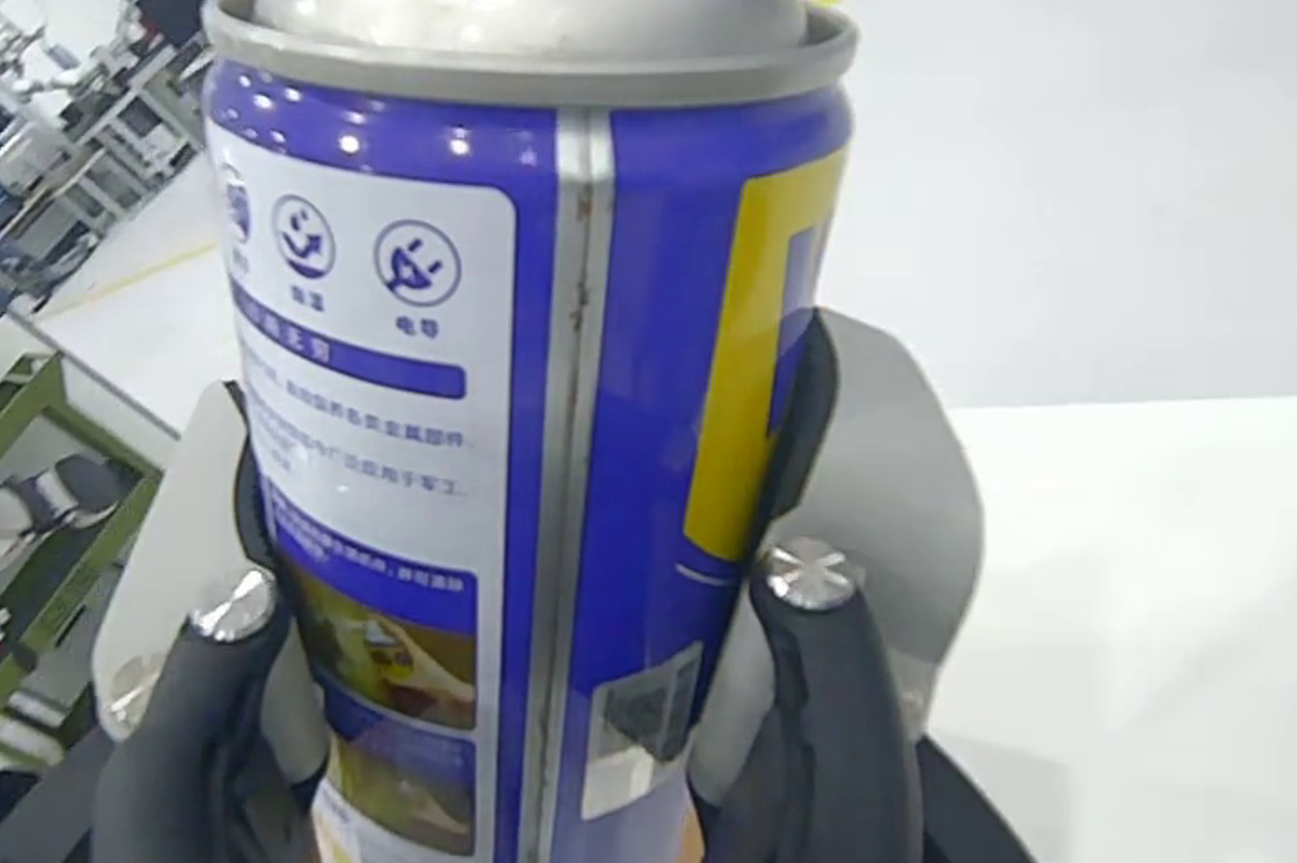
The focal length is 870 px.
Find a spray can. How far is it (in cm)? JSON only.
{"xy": [530, 124], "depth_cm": 6.7}
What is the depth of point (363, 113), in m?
0.068
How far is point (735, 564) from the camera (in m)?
0.096
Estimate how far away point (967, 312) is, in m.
1.480
